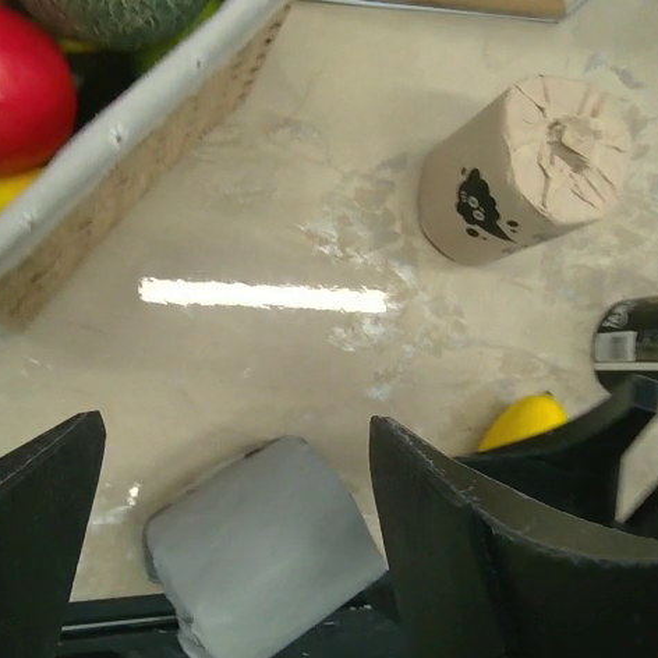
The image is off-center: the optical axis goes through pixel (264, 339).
Could you estimate the x, y, z coordinates of the tan printed roll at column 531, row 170 relative to the camera? I'd like them in cm, and the axes are x right, y up, z backward.
=> (17.1, 10.7, -34.4)
